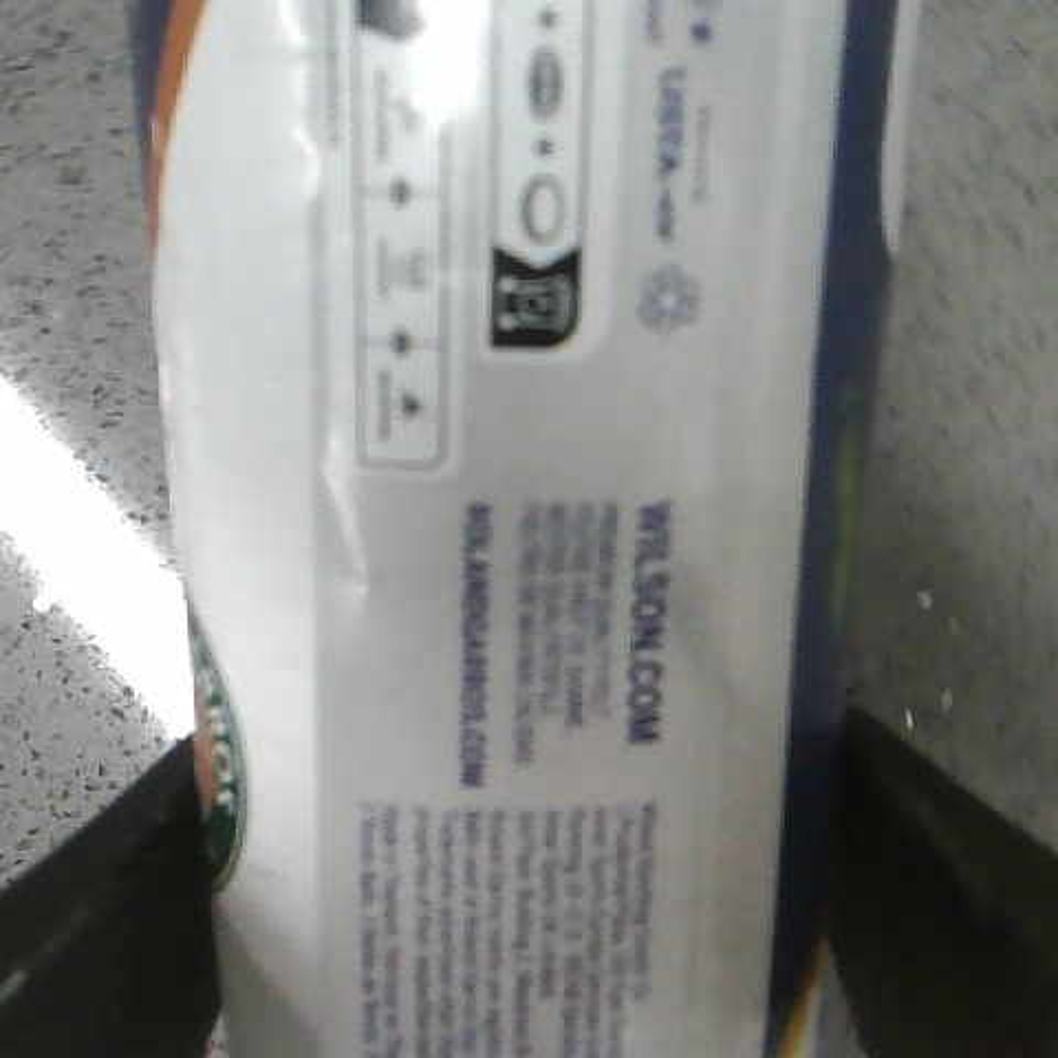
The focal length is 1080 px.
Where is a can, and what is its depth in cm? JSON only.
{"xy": [512, 441], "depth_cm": 7.2}
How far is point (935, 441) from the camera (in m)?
0.253
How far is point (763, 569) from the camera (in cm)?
7.9
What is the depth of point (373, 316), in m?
0.071
